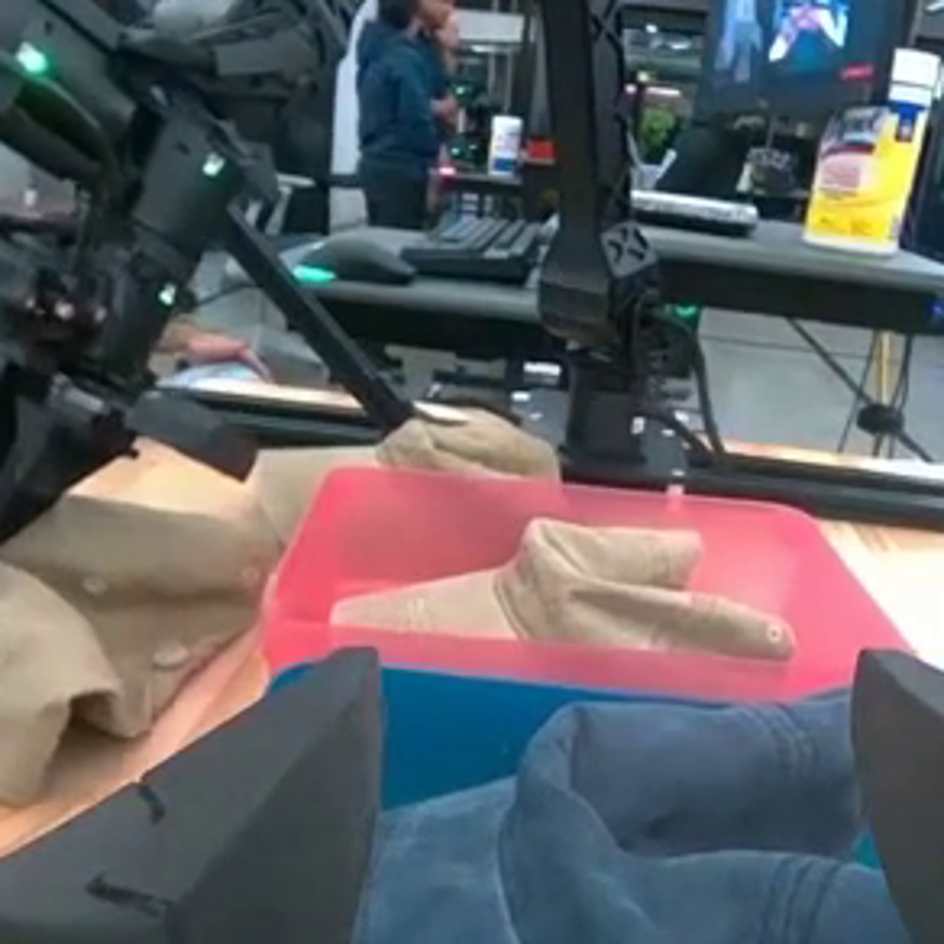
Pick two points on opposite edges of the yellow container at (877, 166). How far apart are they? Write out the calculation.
True size ~ 10.9 cm
Edge pixels: (821, 137), (918, 161)
Apparent size = sqrt((918 - 821)**2 + (161 - 137)**2) = 100 px
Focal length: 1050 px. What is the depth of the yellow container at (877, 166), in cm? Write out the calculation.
Distance = focal length * true size / apparent size = 1050 * 10.9 / 100 = 114.5 cm
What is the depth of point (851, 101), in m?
1.087
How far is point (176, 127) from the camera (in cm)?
44.6
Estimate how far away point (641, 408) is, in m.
0.753
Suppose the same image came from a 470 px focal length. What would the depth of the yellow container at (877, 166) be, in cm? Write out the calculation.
Distance = focal length * true size / apparent size = 470 * 10.9 / 100 = 51.2 cm
